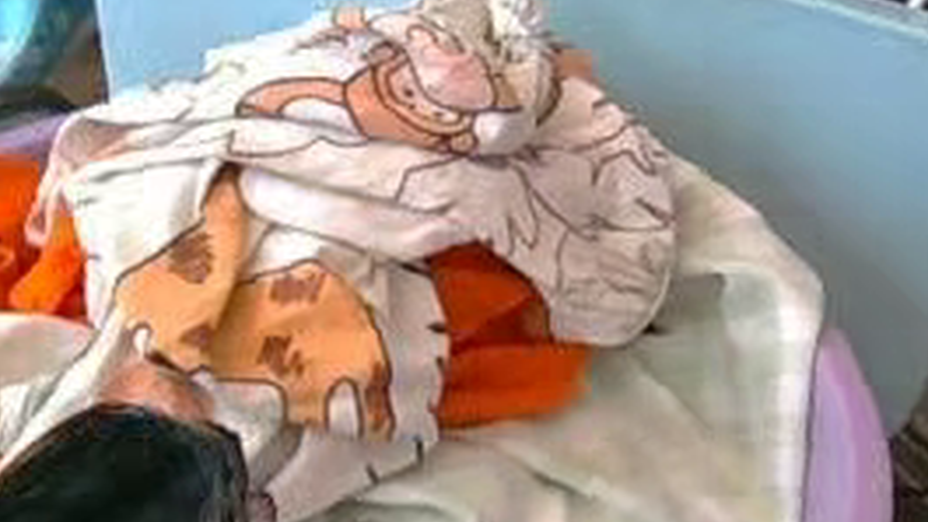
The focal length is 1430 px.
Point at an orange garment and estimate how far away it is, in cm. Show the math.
Pixel: (509, 369)
Edge pixels: (509, 269), (516, 419)
Size in the image = √((516 − 509)² + (419 − 269)²) = 150 px
Physical size ≈ 4.7 cm
Depth = focal length × physical size ÷ size in the image = 1430 × 4.7 ÷ 150 = 44.8 cm
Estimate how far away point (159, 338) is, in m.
0.366
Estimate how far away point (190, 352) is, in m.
0.364
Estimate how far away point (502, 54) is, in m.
0.461
